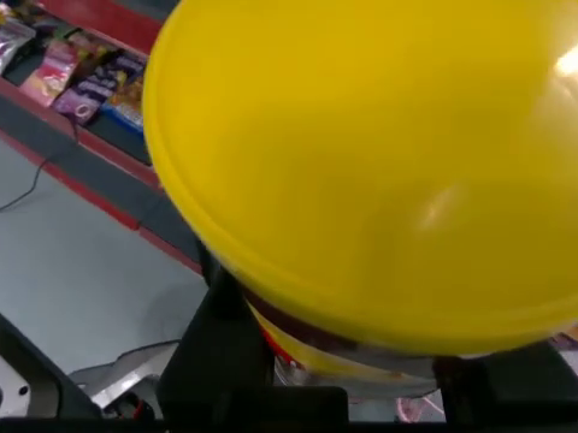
1. From the camera's point of view, is the surface at column 45, row 40 or the surface at column 95, row 267 farther away?
The surface at column 95, row 267
2. Which one's further back, the surface at column 4, row 201 or the surface at column 177, row 254?
The surface at column 4, row 201
3. Say the depth of the surface at column 55, row 43.
969 mm
4. Please estimate how far the surface at column 95, row 267 lies from the surface at column 55, row 43.
640 mm
5. Please tell me the depth of the surface at column 37, row 54 as seen from the camera.
1011 mm
